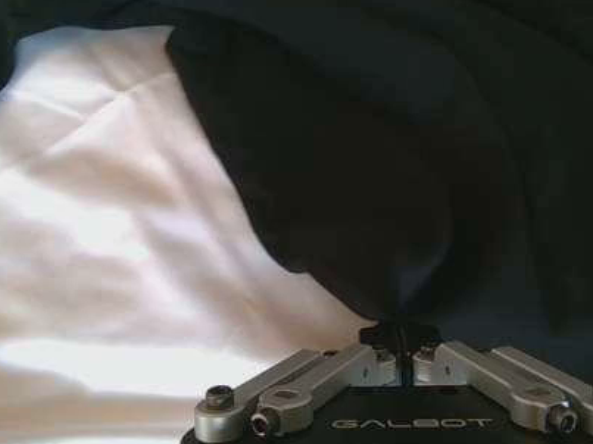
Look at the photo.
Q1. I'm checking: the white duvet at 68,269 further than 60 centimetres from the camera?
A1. nope

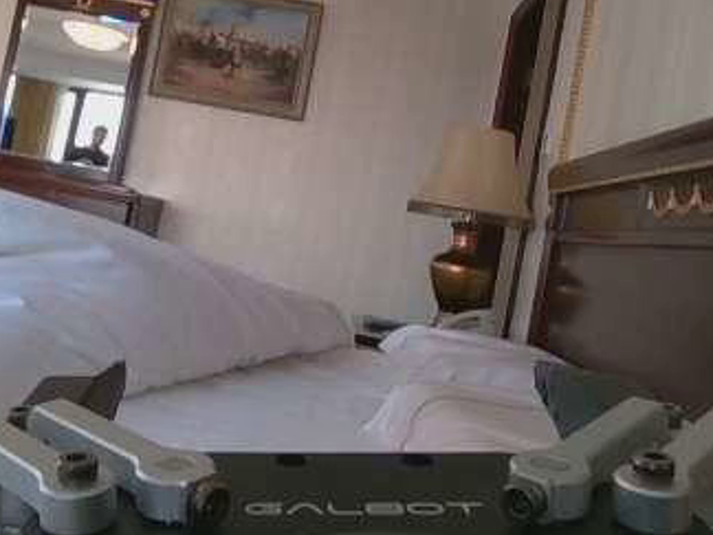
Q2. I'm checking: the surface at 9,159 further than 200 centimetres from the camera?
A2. yep

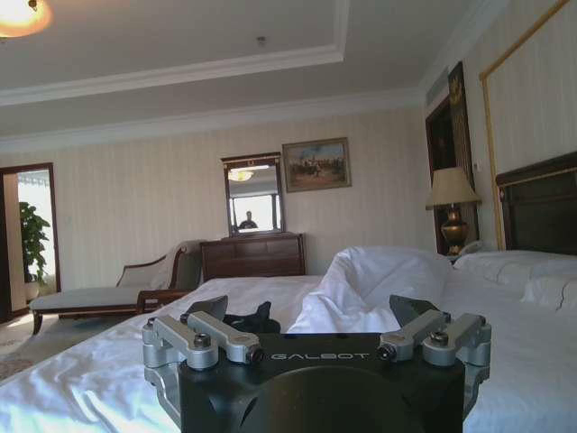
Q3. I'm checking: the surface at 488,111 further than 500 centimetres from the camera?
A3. nope

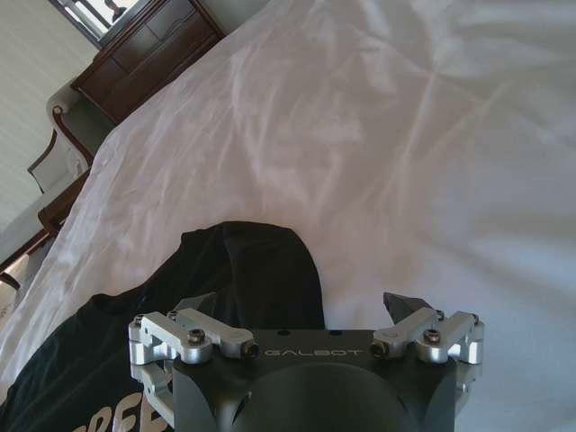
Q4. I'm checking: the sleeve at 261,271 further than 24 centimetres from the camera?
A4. yep

